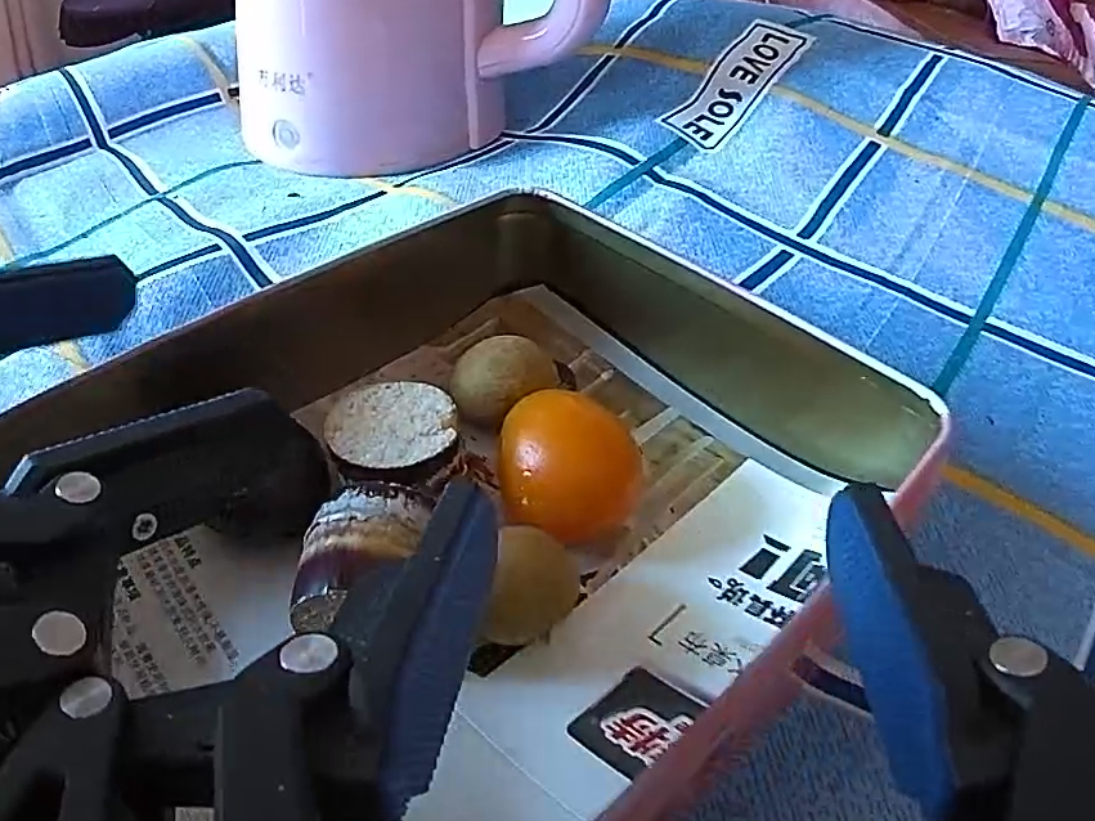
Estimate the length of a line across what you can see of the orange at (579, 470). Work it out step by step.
Physical size ≈ 3.5 cm
Opposite edges: (499, 439), (638, 493)
Size in pixels = √((638 - 499)² + (493 - 439)²) = 149 px
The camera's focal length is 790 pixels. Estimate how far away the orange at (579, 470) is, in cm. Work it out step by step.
Depth = focal length · physical size / size in pixels = 790 · 3.5 / 149 = 18.6 cm
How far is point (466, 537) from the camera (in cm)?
10.0
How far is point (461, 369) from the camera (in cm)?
20.6
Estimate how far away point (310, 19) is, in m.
0.306
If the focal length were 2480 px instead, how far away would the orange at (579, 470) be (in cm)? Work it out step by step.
Depth = focal length · physical size / size in pixels = 2480 · 3.5 / 149 = 58.3 cm
